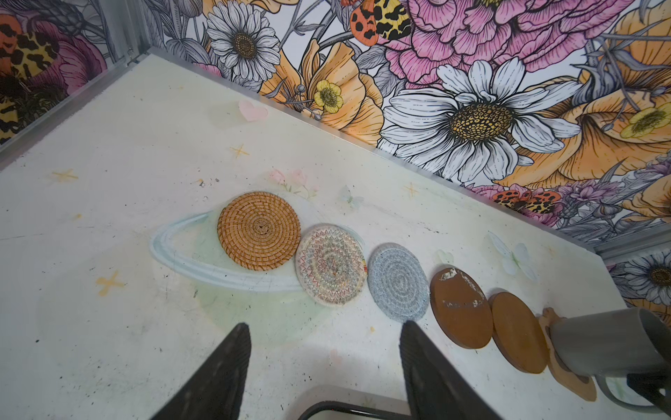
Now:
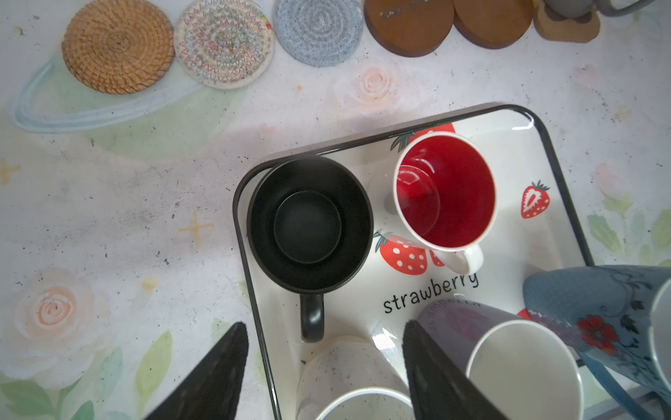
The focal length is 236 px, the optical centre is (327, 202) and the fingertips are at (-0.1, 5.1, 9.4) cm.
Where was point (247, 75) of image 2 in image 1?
[340, 301]
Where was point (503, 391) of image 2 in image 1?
out of view
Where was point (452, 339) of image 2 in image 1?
out of view
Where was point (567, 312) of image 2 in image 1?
out of view
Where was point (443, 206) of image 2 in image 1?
out of view
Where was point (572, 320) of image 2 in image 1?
out of view
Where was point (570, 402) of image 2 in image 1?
out of view
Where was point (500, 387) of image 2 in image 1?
out of view
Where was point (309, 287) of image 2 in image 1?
out of view
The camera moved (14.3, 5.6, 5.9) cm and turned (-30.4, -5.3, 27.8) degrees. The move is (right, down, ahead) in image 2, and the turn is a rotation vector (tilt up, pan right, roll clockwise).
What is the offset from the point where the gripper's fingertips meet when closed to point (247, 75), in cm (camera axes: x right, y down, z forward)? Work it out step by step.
Same point in image 1: (340, 301)
Lens distortion: small
Corrected for the turn = (340, 301) rotated by (30.4, 5.3, -27.8) degrees = (374, 154)
Disparity in x = 374 - 247 = 127 px
Pixels from centre = 374 - 327 = 47 px
Depth = (focal length * move right - pixels from centre * move ahead) / disparity = (236 * 14.3 - 47 * 5.9) / 127 = (3374.8 - 277.3) / 127 = 3097.5 / 127 = 24.4 cm
Right of the camera: about -8.1 cm
Down from the camera: about -12.3 cm
Offset = (right, down, depth) - fingertips = (-8.1, -12.3, 24.4) - (-0.1, 5.1, 9.4) = (-8.0, -17.4, 15.0) cm
Between the fingers? no
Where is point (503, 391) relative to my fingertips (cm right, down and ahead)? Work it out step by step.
Same point in image 1: out of view, so can't triangulate
Estimated depth: about 20.4 cm
Right of the camera: about 15.3 cm
Down from the camera: about 15.3 cm
Offset = (right, down, depth) - fingertips = (15.3, 15.3, 20.4) - (-0.1, 5.1, 9.4) = (15.4, 10.2, 11.0) cm
Between the fingers? no
